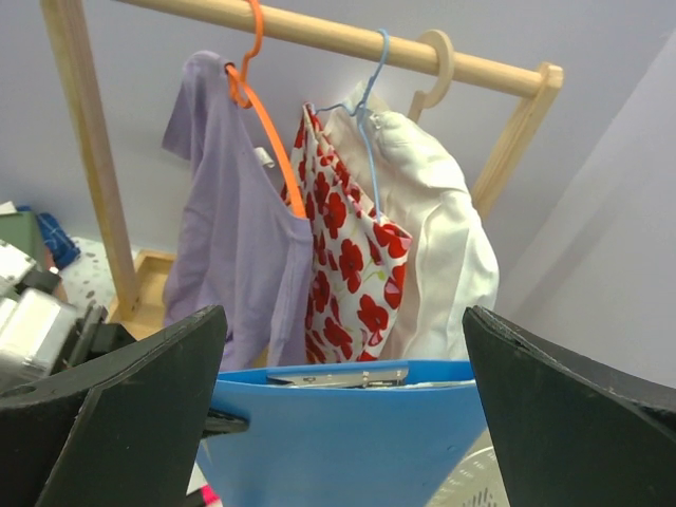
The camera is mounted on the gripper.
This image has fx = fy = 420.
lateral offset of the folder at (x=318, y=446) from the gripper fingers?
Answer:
Looks like 20 mm left.
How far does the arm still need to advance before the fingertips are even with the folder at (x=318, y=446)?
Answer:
12 mm or so.
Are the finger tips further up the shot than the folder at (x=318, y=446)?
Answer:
Yes.
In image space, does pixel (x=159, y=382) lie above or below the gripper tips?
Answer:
Pixel (x=159, y=382) appears below the gripper tips in the camera image.
